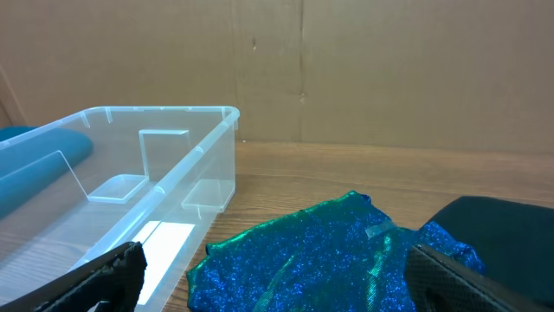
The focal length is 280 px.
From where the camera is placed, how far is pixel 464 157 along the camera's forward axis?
543 mm

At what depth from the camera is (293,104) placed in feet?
2.047

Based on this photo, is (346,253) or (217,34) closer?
(346,253)

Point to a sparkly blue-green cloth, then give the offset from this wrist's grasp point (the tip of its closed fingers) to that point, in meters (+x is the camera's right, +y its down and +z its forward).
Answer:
(338, 261), offset (0.069, 0.081, 0.211)

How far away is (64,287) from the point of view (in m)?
0.063

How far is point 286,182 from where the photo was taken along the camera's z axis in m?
0.492

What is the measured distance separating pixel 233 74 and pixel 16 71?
62.4 centimetres

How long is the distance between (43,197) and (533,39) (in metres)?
0.822

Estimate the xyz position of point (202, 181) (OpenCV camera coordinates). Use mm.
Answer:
(-84, 31, 330)

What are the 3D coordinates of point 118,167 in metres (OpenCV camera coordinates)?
(-0.291, 0.024, 0.519)

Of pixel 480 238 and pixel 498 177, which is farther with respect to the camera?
pixel 498 177

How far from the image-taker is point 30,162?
0.379m

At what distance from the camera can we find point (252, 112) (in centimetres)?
65.3

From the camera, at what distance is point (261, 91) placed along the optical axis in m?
0.629

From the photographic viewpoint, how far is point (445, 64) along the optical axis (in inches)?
20.77

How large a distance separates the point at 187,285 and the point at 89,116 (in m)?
0.343

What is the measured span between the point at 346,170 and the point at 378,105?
168 millimetres

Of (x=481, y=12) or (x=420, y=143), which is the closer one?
(x=481, y=12)
